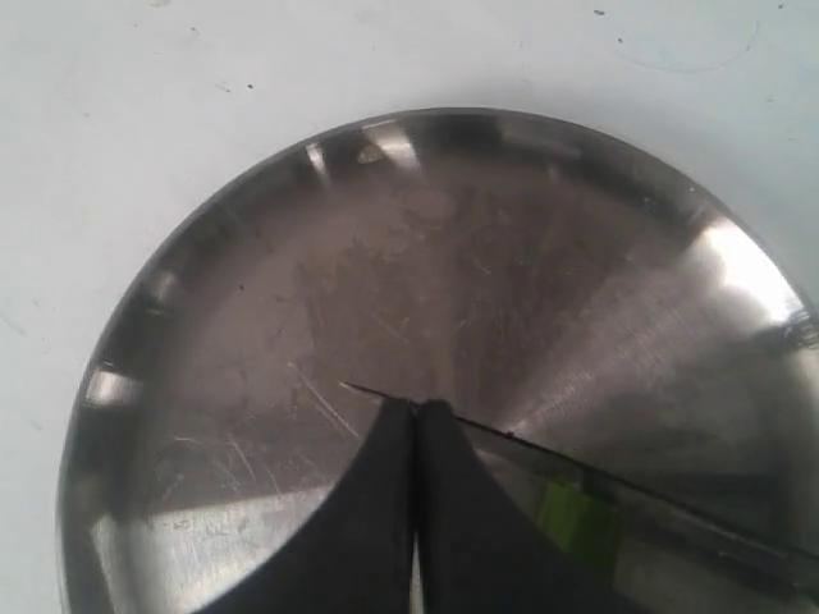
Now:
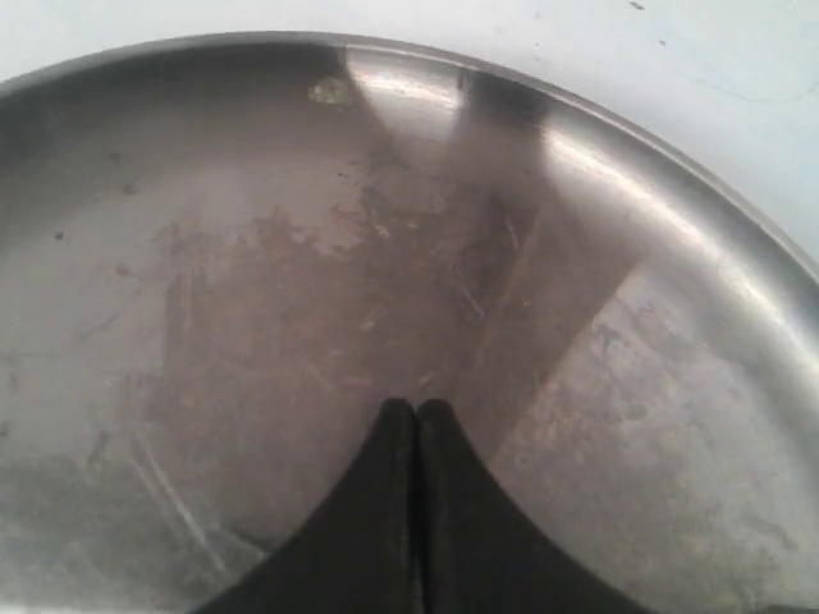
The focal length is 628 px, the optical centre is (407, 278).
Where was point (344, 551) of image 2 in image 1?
on the gripper
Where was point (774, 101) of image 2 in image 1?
[708, 73]
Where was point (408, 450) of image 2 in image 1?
on the gripper
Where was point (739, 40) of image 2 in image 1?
[679, 26]
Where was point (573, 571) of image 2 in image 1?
on the gripper
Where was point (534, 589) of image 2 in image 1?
on the gripper
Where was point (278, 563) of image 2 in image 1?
on the gripper
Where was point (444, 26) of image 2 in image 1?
[452, 77]
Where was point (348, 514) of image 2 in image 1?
on the gripper
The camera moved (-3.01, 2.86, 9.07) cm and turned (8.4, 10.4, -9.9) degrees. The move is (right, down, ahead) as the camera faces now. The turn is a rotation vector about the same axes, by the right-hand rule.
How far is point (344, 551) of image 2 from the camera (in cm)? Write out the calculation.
Same point in image 1: it moves with the camera, so can't triangulate
Depth by eye ≈ 7.0 cm
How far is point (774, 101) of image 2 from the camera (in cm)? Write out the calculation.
Same point in image 1: (708, 73)
Lens distortion: small
With the camera's turn undone = (708, 73) rotated by (-8.4, -10.4, 9.9) degrees = (591, 221)
Parallax in x = 591 - 774 = -183 px
Pixels from centre = 591 - 407 = 184 px
Depth = (focal length × move right - pixels from centre × move ahead) / parallax = (628 × (-3.01) - 184 × 9.07) / (-183) = (-1890.28 - 1668.88) / (-183) = -3559.16 / (-183) = 19.4 cm
